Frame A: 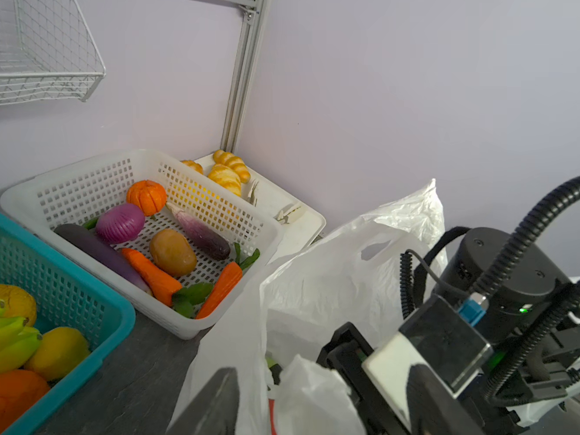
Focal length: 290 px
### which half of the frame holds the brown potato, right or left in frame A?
Left.

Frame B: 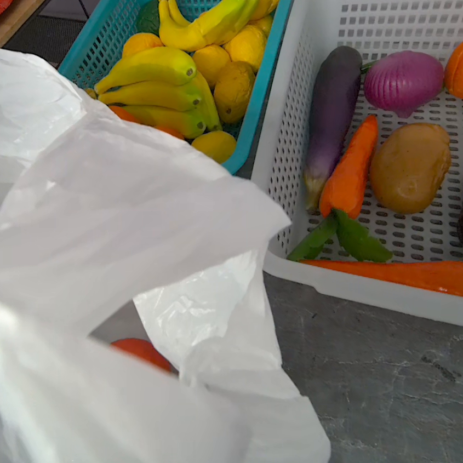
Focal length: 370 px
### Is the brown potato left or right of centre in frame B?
Right.

